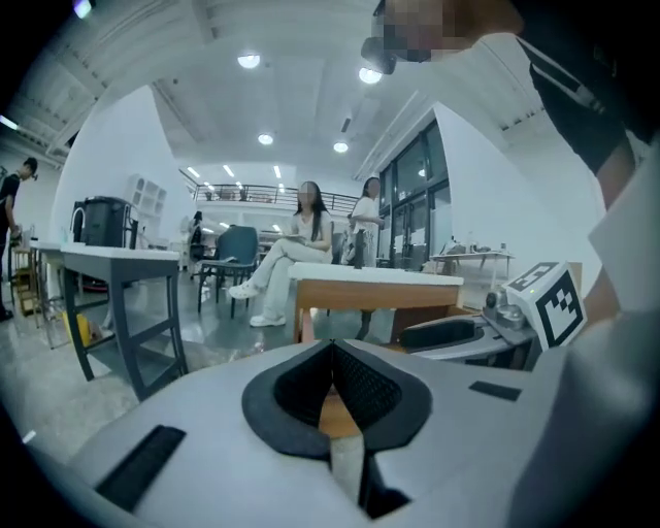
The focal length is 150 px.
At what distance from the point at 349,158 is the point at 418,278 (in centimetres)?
683.2

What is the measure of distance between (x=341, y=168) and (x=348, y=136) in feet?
5.772

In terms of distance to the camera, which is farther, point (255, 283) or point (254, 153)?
point (254, 153)

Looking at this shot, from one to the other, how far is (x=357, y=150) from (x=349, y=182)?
143.2cm

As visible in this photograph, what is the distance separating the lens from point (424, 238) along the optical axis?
3413mm

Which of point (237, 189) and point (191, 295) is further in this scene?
point (237, 189)

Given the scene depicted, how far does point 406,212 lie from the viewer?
13.275 feet

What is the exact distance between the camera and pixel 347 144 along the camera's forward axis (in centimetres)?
494.3

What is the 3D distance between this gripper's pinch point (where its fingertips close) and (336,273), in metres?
0.266

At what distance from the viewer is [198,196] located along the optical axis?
506.5cm

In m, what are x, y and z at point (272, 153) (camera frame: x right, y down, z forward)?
(-2.257, -4.426, 5.336)

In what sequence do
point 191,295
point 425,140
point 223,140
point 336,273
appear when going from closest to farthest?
1. point 336,273
2. point 191,295
3. point 425,140
4. point 223,140

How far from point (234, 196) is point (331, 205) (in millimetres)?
4005

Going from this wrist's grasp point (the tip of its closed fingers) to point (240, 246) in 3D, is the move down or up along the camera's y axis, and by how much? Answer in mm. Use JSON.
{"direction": "up", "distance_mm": 202}

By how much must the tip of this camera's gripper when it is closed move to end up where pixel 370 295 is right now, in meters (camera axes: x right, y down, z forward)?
(0.102, 0.033, 0.286)

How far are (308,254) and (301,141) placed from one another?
20.070ft

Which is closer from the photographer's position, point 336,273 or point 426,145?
point 336,273

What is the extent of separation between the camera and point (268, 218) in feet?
18.989

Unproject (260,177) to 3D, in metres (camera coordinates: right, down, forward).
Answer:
(-2.931, -3.640, 5.897)

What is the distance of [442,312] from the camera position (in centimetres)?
49.8

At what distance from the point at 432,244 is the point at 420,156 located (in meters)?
2.548

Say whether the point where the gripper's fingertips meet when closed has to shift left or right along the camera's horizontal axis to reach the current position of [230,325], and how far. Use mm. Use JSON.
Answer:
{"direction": "left", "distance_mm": 701}

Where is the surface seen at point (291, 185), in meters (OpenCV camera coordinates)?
(-1.605, -3.333, 6.197)

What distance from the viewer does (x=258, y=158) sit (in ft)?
17.692

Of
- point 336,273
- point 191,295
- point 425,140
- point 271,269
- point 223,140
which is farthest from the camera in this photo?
point 223,140

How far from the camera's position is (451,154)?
221.1 cm

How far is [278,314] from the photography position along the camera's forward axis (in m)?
1.067
